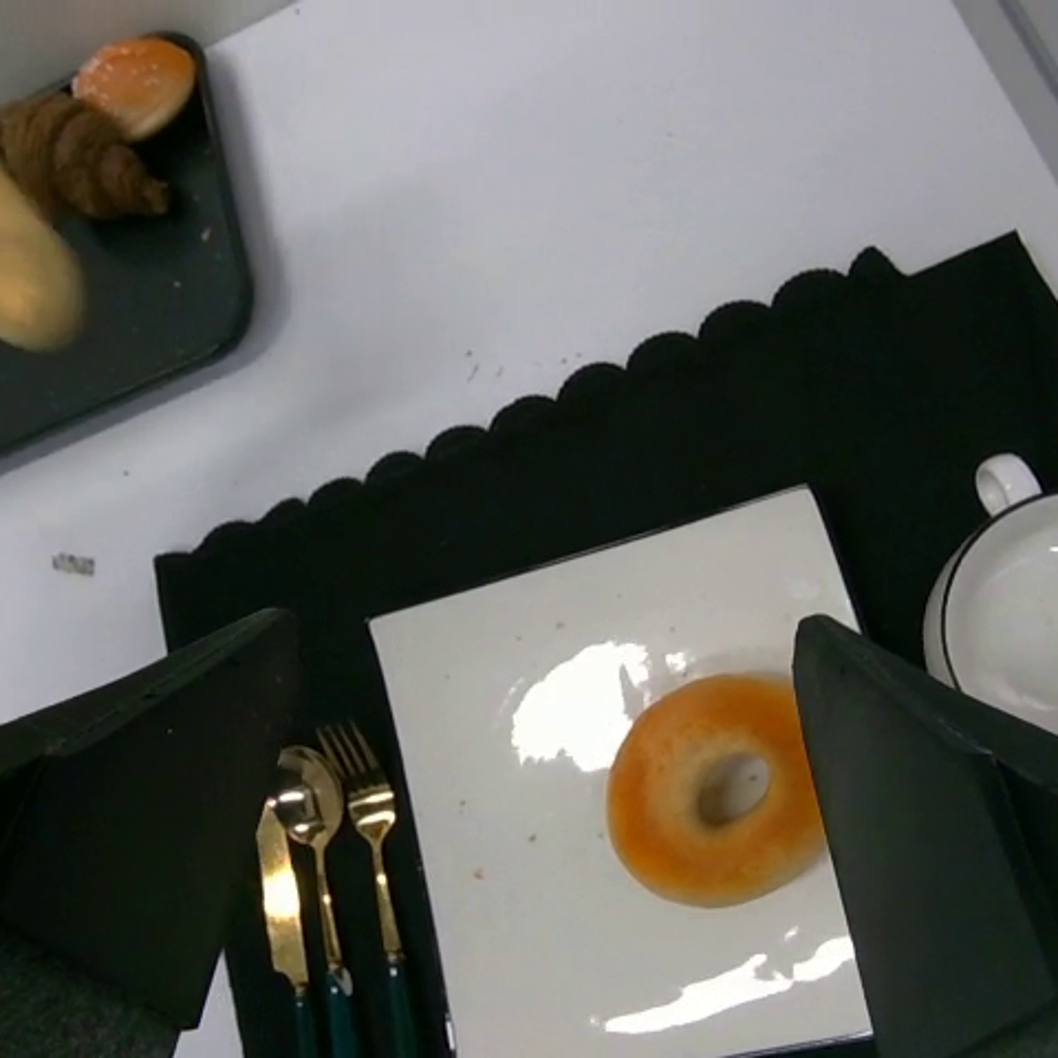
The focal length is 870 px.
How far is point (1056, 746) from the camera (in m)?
0.088
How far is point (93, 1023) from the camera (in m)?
0.089
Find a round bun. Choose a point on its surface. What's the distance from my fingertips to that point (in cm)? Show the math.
Where the fingertips would meet: pixel (540, 634), depth ≈ 14.9 cm
Round bun: pixel (691, 858), depth ≈ 32.6 cm
Forward = object depth − fingertip depth = 32.6 − 14.9 = 17.7 cm
Right of the fingertips ≈ 5.0 cm
Down from the fingertips ≈ 10.8 cm
Straight-line distance = √(forward² + right² + down²) = √(17.7² + 5.0² + 10.8²) = 21.3 cm
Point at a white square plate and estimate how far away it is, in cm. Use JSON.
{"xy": [519, 677], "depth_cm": 39.2}
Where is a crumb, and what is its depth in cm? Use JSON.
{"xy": [67, 563], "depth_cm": 49.2}
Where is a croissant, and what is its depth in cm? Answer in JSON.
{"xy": [67, 155], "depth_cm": 49.2}
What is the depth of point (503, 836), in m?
0.379
